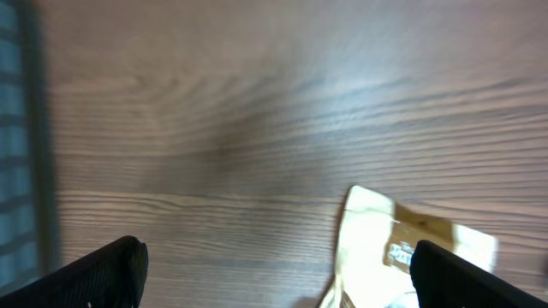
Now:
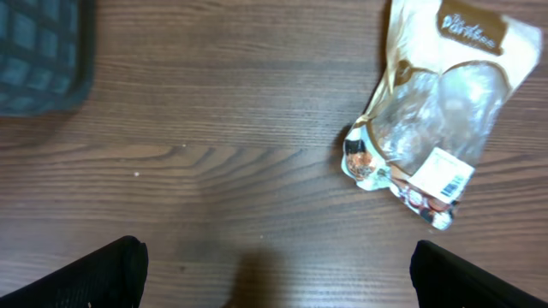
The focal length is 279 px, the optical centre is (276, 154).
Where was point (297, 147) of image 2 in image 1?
out of view
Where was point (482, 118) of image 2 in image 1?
out of view
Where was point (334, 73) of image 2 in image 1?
[287, 272]
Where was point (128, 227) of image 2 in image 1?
out of view
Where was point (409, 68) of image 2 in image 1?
[351, 304]
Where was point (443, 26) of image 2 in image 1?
[390, 254]
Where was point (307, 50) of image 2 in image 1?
[262, 251]
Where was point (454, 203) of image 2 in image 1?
out of view
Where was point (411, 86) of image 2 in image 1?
out of view
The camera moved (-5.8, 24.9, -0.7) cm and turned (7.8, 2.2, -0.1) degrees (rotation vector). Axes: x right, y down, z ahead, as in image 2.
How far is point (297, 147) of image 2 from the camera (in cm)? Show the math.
Same point in image 1: out of view, so can't triangulate
Depth by eye ≈ 28.6 cm
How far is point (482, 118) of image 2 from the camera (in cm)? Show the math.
Same point in image 1: out of view, so can't triangulate
Depth by eye ≈ 24.5 cm
